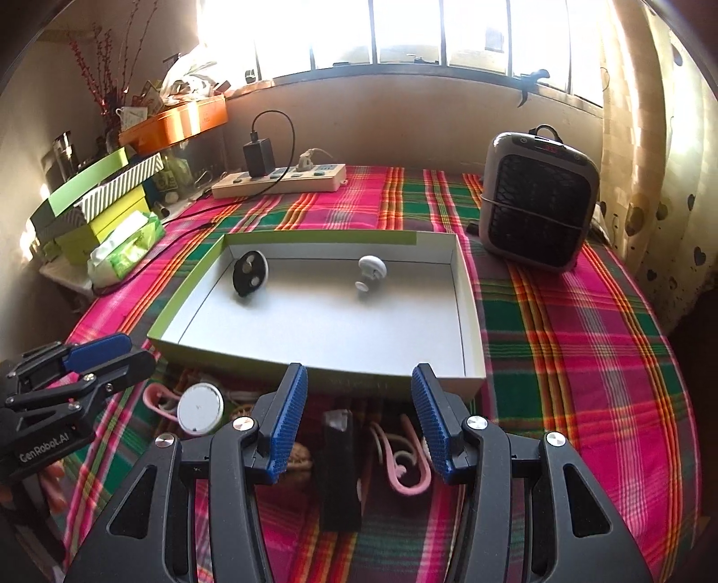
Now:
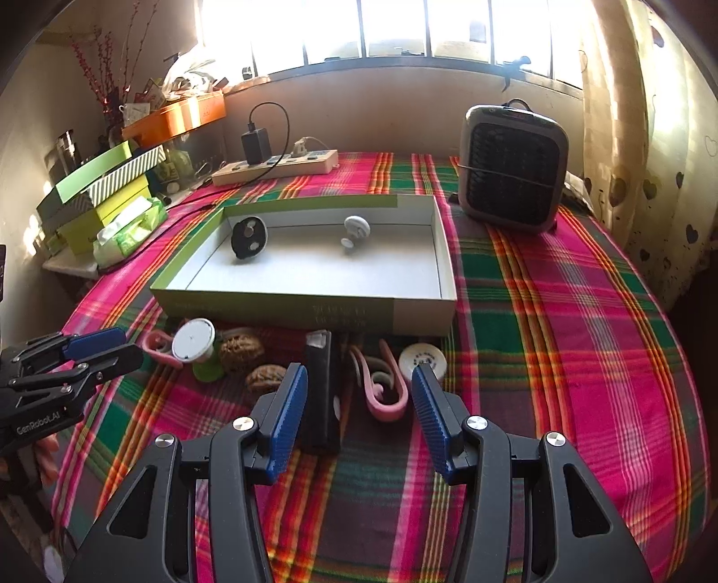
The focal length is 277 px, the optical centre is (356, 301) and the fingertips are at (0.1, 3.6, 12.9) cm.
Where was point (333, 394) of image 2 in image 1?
[356, 476]
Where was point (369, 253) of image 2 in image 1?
[385, 298]
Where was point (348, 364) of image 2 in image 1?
[367, 436]
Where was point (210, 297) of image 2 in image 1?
[214, 356]
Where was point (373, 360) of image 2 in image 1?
[395, 438]
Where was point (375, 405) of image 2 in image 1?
[397, 488]
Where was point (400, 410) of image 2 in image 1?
[422, 492]
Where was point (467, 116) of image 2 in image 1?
[495, 143]
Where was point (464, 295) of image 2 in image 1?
[486, 352]
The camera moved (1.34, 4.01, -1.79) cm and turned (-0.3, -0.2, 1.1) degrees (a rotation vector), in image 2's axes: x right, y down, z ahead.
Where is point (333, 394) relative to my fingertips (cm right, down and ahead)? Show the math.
In image 1: (356, 476)
Lens distortion: too large to triangulate
Depth ~ 13.3 cm
Right of the camera ~ -1.2 cm
Down from the camera ~ 4.7 cm
From the fingertips = (right, down, depth) - fingertips = (-1.2, 4.7, 13.3) - (0.1, 3.6, 12.9) = (-1.3, 1.1, 0.4) cm
If I closed now, would that point be between the fingertips? maybe
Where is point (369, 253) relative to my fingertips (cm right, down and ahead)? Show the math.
In image 1: (385, 298)
Lens distortion: small
With the camera's turn undone = (385, 298) rotated by (0.3, 0.2, -1.1) degrees = (386, 296)
Shift in y = 296 - 253 = 43 px
Pixels from centre = 296 - 301 = -5 px
Depth = (focal length * move down - pixels from centre * move ahead) / shift = (277 * 4.01 - (-5) * (-1.79)) / 43 = (1110.77 - 8.95) / 43 = 1101.82 / 43 = 25.6 cm
Right of the camera = (x - centre x) * depth / focal length = (369 - 356) * 25.6 / 277 = 1.2 cm
Down from the camera = (y - centre y) * depth / focal length = (253 - 301) * 25.6 / 277 = -4.4 cm
From the fingertips = (right, down, depth) - fingertips = (1.2, -4.4, 25.6) - (0.1, 3.6, 12.9) = (1.1, -8.0, 12.7) cm
If I closed now, would that point be between the fingertips? no
